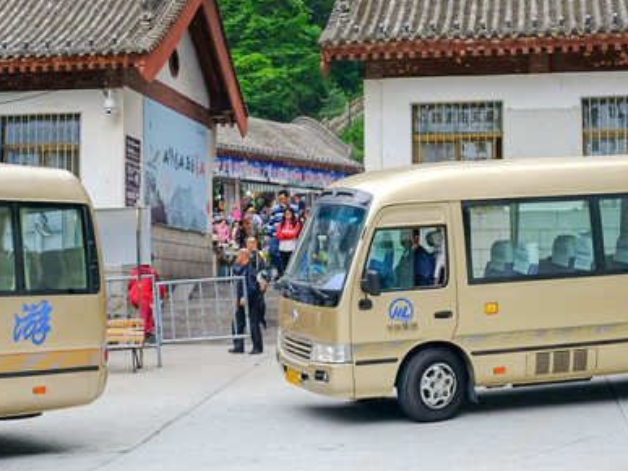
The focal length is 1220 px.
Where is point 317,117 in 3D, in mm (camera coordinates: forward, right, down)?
(56596, 150, -5451)

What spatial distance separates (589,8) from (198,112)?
903 cm

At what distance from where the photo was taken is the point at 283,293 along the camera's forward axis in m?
13.1

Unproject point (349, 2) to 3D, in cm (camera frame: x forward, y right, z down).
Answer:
(2142, 63, -410)

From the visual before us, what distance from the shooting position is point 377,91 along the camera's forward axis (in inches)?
824

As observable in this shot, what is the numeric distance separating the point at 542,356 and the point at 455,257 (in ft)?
4.41

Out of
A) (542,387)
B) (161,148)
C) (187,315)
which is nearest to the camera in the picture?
(542,387)

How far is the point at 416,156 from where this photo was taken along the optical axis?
68.8ft

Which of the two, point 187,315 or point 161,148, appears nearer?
point 187,315

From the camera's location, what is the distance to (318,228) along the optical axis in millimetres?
12806

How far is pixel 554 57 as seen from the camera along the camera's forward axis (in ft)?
67.7

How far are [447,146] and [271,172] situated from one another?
20.2 m

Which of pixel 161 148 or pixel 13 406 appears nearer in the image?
pixel 13 406

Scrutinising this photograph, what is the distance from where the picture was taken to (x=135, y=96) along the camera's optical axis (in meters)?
21.9

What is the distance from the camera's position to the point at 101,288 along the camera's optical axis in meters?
11.5

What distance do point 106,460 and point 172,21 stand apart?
42.1 feet

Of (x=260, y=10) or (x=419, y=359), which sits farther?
(x=260, y=10)

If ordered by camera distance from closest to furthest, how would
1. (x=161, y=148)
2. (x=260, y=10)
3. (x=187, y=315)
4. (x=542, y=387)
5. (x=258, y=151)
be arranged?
(x=542, y=387) → (x=187, y=315) → (x=161, y=148) → (x=258, y=151) → (x=260, y=10)

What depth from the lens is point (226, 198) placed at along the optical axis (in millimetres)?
38420

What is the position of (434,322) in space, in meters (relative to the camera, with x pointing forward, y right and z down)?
(12.01, 1.17, 0.84)

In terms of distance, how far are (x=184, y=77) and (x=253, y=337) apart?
8.13m

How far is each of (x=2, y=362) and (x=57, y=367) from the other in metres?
0.55

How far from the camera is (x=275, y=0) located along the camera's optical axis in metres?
53.3
